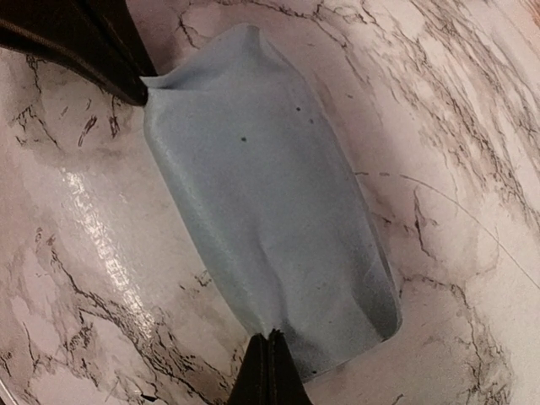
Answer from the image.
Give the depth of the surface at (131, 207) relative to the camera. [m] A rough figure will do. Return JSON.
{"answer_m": 0.09}

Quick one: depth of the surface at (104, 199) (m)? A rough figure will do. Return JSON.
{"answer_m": 0.09}

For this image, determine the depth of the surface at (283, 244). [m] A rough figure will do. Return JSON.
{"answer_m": 0.10}

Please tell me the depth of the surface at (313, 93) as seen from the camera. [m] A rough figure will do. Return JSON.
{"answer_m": 0.11}

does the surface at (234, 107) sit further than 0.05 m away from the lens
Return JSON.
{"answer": true}

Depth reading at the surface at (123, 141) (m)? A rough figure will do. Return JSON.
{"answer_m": 0.10}

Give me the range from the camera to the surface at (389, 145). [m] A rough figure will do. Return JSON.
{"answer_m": 0.11}

